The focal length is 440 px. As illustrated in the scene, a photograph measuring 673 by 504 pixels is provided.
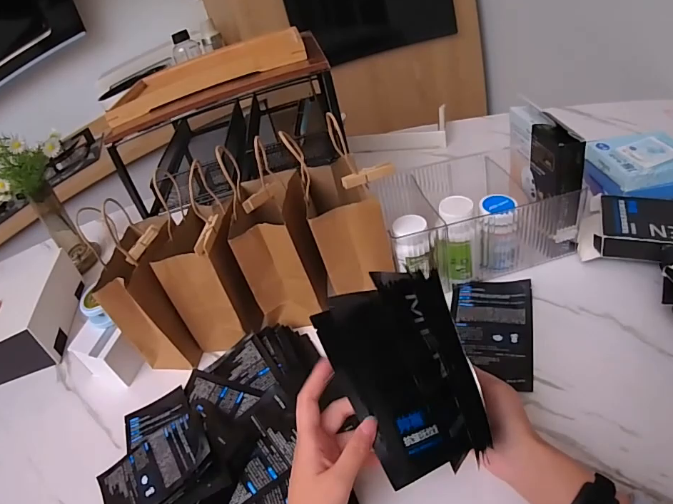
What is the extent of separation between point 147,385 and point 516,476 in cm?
44.9

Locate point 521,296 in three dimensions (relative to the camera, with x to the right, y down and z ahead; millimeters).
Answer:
(224, 51, 497)

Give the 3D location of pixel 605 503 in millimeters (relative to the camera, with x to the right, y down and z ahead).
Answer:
(207, 187, 245)

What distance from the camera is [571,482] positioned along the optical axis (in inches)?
10.84

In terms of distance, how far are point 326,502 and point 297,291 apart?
27.2 centimetres

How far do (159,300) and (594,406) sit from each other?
48.7 cm

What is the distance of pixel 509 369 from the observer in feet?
1.394

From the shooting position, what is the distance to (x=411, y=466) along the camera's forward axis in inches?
11.62

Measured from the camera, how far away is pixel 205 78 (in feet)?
1.754

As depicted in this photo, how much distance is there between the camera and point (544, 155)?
474mm

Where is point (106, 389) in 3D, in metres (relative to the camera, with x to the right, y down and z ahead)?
(-0.323, 0.183, 0.528)

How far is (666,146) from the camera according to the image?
1.845 feet

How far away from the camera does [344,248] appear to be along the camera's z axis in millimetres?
473

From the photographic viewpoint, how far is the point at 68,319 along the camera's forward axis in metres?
0.667

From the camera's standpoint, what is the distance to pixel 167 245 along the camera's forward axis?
475 millimetres
